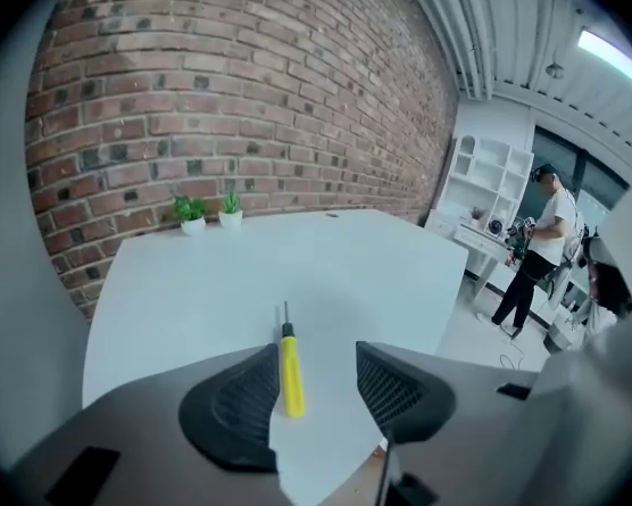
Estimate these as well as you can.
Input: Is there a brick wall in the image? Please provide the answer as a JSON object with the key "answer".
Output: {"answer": "yes"}
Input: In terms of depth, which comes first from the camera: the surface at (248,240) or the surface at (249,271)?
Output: The surface at (249,271) is the nearer one.
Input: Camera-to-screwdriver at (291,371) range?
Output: About 145 millimetres.
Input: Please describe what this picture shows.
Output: A wide-angle view from a gripper shows a yellow-handled tool on a white table with two small potted plants near a brick wall, while a person in a white top stands in the background on the right.
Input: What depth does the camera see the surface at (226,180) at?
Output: 459 millimetres, roughly.
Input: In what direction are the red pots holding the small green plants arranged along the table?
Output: The pots are white, not red.
